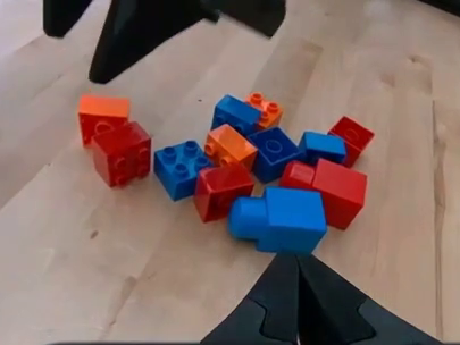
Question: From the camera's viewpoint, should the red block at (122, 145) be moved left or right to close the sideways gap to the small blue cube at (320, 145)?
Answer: Right

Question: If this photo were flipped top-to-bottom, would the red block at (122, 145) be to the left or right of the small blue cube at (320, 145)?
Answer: Left

